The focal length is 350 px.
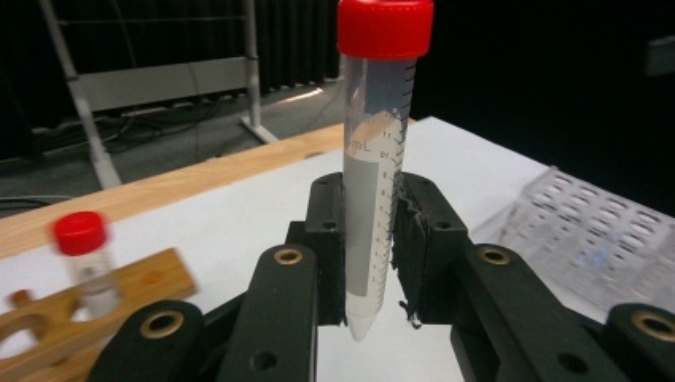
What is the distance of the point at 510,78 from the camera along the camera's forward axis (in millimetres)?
976

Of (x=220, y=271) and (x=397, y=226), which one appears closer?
(x=397, y=226)

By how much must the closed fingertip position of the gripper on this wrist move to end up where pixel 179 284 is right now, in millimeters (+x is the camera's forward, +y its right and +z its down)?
(71, -94, 42)

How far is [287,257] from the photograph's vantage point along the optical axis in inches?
2.78

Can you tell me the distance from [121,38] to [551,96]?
1745 millimetres

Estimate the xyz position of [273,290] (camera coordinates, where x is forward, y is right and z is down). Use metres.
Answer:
(0.060, -0.011, 0.017)

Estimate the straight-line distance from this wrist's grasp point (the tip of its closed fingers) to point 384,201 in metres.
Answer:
0.030

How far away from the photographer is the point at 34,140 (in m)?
1.268

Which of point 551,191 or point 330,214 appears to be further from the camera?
point 551,191

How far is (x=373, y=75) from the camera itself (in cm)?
6.7

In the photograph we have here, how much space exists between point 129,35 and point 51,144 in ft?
2.098

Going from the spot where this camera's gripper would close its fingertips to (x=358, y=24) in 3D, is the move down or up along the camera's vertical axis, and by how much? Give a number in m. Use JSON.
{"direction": "up", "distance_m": 0.038}

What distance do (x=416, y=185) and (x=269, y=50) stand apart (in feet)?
7.700

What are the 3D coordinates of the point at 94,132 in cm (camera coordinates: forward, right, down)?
(141.3, -100.0, -24.2)

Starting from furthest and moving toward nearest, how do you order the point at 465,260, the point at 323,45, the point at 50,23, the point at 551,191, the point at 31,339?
1. the point at 323,45
2. the point at 50,23
3. the point at 551,191
4. the point at 31,339
5. the point at 465,260

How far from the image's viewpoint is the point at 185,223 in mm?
348

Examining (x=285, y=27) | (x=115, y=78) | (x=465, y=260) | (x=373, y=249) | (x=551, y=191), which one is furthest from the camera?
(x=285, y=27)

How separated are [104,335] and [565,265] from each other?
0.345 m

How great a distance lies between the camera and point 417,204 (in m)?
0.083

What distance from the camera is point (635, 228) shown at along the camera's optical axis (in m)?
0.286

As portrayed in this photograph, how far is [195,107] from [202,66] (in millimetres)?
547

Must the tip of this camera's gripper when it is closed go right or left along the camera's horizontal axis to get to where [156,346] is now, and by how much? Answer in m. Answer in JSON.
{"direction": "left", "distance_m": 0.037}

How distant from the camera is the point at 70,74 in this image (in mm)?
1270

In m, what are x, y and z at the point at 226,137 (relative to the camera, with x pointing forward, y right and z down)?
(1.820, -0.583, -0.284)

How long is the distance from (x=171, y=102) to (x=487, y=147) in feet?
6.505

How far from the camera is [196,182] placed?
442 millimetres

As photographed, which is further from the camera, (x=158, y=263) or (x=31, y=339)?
(x=31, y=339)
